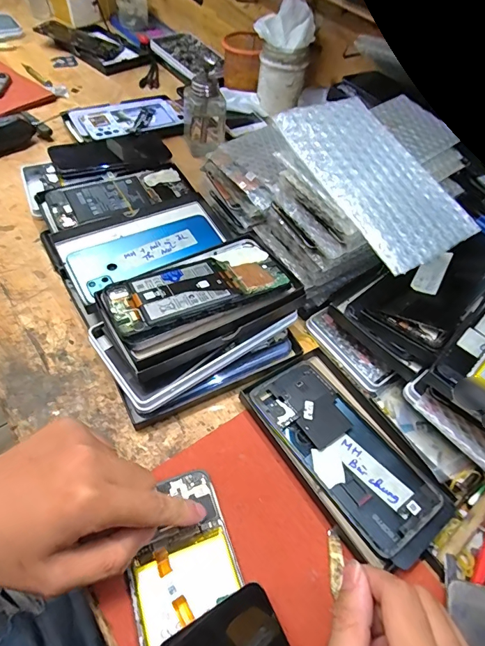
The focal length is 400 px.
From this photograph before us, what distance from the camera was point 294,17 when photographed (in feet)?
1.787

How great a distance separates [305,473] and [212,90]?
493 mm

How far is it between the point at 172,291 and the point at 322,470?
0.650 ft

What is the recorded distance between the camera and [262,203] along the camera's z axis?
0.390 m

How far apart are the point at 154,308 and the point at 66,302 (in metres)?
0.133

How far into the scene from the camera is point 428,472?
1.077ft

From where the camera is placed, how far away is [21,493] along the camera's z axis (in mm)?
227

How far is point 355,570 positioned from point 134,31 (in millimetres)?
1012

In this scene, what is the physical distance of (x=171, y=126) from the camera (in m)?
0.614

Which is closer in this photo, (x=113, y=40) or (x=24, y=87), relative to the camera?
(x=24, y=87)

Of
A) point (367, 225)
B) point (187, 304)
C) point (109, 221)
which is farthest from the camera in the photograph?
point (109, 221)

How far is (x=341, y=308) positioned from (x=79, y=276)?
0.267m

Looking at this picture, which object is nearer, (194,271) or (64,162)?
(194,271)

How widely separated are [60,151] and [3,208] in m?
0.111

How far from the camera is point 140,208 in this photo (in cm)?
45.3

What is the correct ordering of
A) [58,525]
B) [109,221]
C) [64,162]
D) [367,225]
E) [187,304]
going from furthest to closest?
[64,162] > [109,221] > [187,304] > [367,225] > [58,525]

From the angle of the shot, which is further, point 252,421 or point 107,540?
point 252,421

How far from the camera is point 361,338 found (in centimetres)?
39.0

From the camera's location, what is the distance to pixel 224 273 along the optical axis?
37.3 cm

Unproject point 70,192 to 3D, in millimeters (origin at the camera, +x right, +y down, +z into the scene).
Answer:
(-201, -152, 462)

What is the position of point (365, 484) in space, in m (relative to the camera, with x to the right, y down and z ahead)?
(0.099, 0.130, 0.319)

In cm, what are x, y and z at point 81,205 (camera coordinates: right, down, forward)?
(-18.4, -13.3, 45.1)

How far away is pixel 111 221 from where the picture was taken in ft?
1.450
